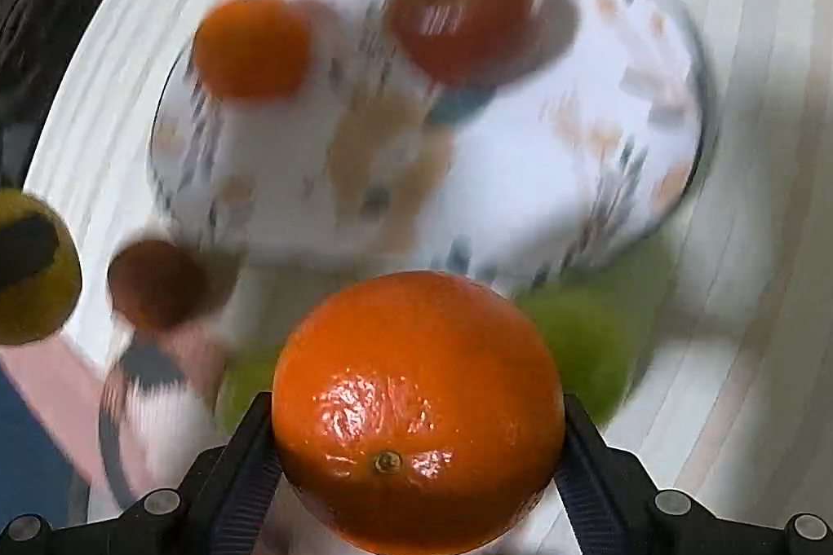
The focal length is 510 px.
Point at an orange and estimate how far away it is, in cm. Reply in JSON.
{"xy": [416, 389], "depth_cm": 8.3}
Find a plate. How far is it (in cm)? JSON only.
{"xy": [516, 184], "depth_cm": 19.7}
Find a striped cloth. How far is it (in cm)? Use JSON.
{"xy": [828, 404], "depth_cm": 14.9}
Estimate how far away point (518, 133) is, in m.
0.200
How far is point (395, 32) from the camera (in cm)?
17.8
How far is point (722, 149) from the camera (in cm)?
17.7
